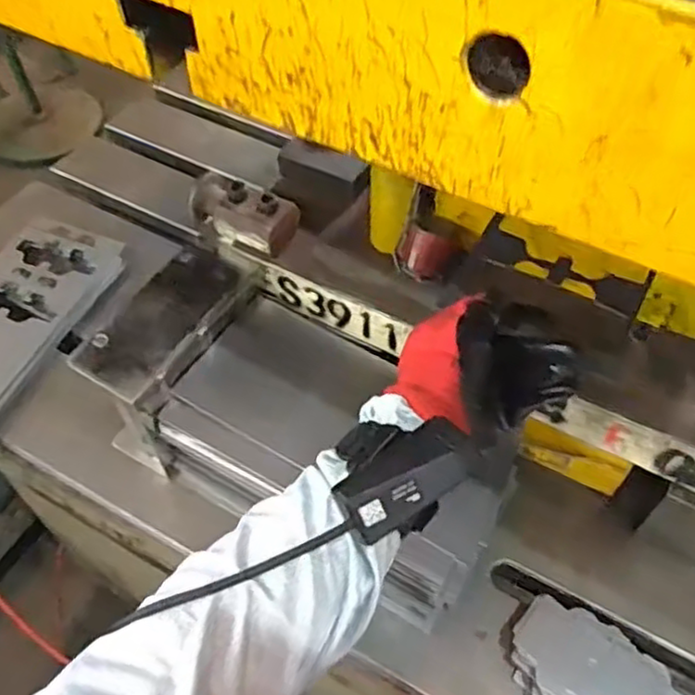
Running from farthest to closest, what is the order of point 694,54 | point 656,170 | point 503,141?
1. point 503,141
2. point 656,170
3. point 694,54

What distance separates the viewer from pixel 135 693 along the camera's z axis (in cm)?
29.1

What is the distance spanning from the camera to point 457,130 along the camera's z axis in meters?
0.258

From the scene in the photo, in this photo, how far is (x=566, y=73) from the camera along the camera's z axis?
22.1cm

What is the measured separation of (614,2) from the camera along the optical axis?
7.86 inches

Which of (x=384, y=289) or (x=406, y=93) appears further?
(x=384, y=289)

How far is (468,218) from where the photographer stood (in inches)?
23.07

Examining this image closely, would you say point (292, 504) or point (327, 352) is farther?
point (327, 352)

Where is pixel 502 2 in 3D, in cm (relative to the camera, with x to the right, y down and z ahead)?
(4.7, -10.3, 21.7)

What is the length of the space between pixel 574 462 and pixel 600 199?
37.7 centimetres

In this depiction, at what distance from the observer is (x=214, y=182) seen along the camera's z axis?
62.9 cm

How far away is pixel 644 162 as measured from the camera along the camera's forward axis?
0.744 feet

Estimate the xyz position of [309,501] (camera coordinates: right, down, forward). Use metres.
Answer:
(-0.019, 0.080, 0.353)

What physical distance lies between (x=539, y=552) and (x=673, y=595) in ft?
0.370

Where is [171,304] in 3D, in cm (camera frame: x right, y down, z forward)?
(-13.9, -3.2, 56.5)

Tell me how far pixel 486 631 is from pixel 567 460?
15.6 cm

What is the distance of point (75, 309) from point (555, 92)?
24.07 inches

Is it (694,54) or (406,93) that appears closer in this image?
(694,54)

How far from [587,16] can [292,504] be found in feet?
0.819

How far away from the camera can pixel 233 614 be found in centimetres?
31.8

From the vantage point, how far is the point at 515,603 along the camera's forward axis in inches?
21.59

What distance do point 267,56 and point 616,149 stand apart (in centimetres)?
13.9

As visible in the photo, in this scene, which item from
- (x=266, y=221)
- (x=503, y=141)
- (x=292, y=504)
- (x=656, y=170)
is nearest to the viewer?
(x=656, y=170)
